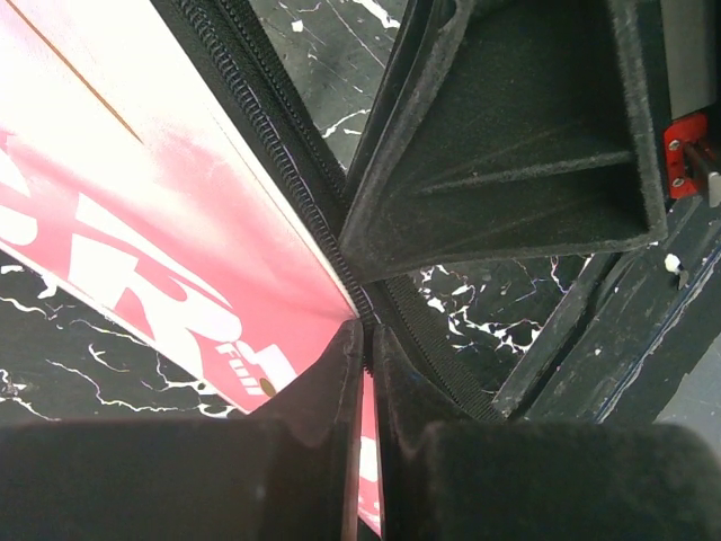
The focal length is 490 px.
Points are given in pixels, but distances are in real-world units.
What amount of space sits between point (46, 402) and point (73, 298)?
7.1 centimetres

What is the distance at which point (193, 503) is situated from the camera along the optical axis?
31 mm

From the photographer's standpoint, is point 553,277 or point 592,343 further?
point 592,343

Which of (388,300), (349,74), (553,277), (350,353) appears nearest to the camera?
(350,353)

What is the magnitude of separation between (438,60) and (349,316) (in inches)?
3.28

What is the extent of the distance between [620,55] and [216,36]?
0.09 m

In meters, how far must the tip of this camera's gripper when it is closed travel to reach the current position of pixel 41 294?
0.23

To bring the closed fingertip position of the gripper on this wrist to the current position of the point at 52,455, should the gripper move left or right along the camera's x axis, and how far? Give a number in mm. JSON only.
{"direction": "left", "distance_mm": 23}

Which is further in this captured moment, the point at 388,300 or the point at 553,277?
the point at 553,277

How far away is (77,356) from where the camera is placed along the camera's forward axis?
298mm

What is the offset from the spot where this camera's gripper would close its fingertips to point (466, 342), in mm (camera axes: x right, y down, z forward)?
(76, 33, 205)

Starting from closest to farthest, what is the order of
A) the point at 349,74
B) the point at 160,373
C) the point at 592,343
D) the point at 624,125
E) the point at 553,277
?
the point at 624,125
the point at 349,74
the point at 160,373
the point at 553,277
the point at 592,343

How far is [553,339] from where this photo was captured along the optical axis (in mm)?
373

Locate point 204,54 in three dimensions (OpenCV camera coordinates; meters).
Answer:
(-0.036, -0.050, 0.113)

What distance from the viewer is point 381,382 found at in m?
0.10

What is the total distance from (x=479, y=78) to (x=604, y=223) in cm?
4.3

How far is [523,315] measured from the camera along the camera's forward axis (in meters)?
0.36

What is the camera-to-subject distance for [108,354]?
302 millimetres

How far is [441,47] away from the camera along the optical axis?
88 millimetres

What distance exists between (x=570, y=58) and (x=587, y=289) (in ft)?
1.01

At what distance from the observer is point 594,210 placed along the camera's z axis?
11.1cm

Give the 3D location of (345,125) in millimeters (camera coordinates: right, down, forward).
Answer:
(-9, -86, 294)

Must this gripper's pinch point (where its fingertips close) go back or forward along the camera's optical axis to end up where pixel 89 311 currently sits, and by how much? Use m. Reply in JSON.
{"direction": "forward", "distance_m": 0.144}

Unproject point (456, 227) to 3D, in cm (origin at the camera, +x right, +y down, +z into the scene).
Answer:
(2.5, -1.1, 12.4)

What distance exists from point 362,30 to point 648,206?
0.746 feet

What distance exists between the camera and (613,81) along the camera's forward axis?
87 millimetres

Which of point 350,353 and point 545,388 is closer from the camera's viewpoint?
point 350,353
